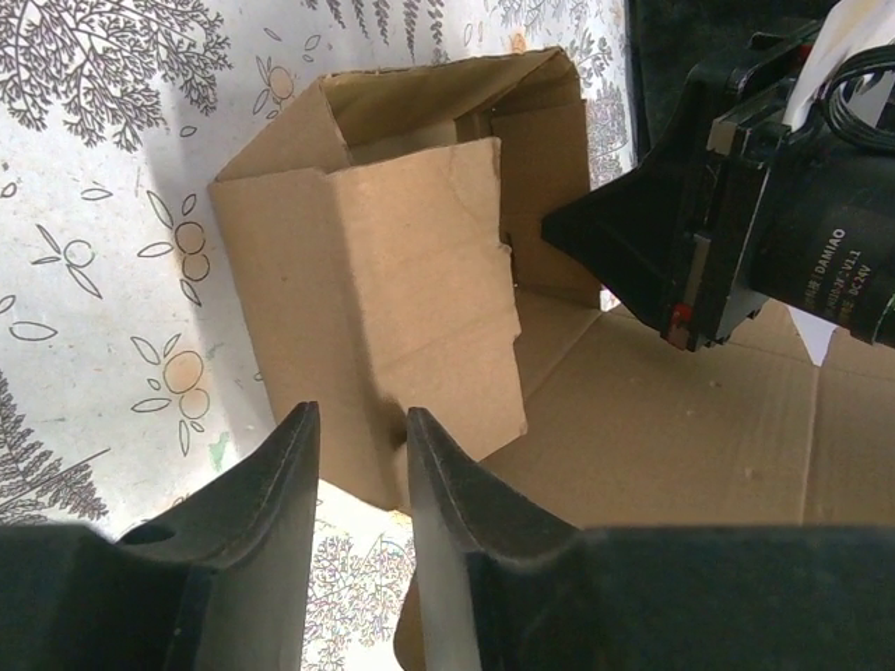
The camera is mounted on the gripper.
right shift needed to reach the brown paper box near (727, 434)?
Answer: Yes
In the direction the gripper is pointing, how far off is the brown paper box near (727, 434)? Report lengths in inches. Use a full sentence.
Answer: The brown paper box near (727, 434) lies ahead of the gripper tips, along the gripper axis, by 1.0 inches.
